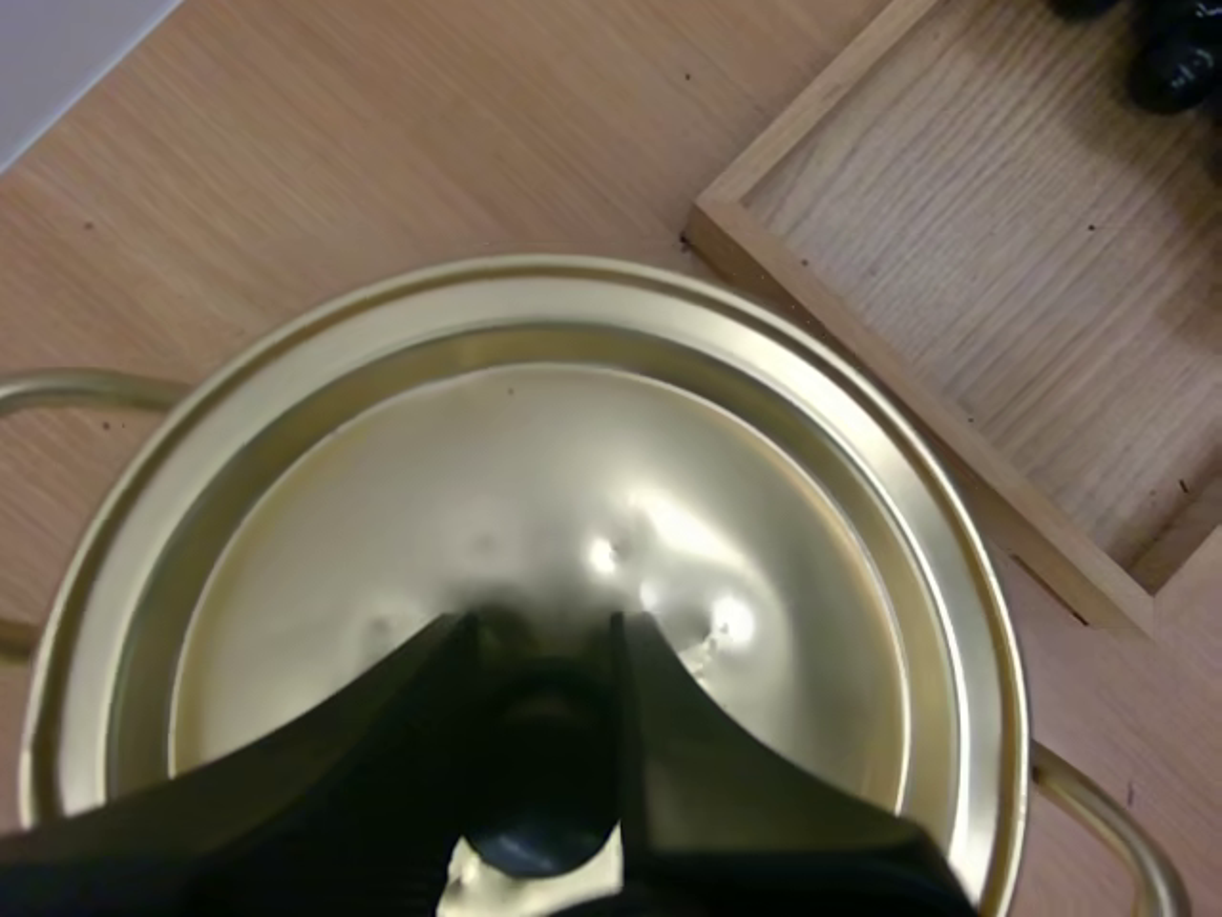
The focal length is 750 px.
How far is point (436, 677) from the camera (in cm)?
10.9
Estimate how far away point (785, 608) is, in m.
0.142
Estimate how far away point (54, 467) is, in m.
0.202
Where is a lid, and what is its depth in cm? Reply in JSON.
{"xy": [558, 444], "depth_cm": 14.1}
